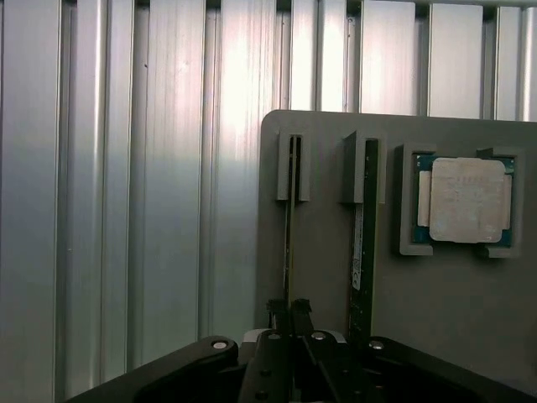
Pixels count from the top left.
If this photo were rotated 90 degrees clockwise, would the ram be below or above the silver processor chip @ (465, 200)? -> Above
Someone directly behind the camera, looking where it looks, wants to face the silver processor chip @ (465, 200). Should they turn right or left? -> Right
